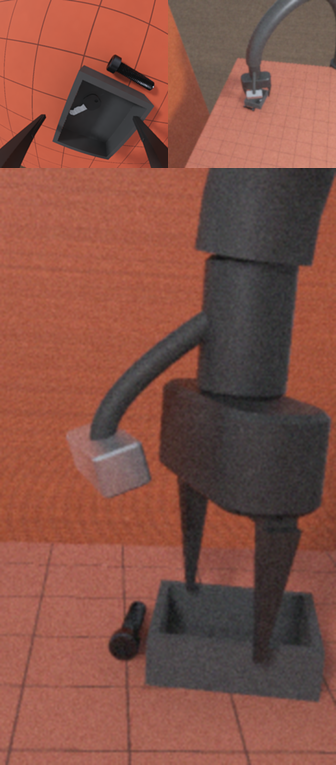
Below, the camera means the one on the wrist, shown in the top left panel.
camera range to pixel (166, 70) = 105 millimeters
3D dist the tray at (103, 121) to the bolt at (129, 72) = 72 millimeters
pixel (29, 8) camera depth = 105 millimeters
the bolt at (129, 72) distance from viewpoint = 100 millimeters
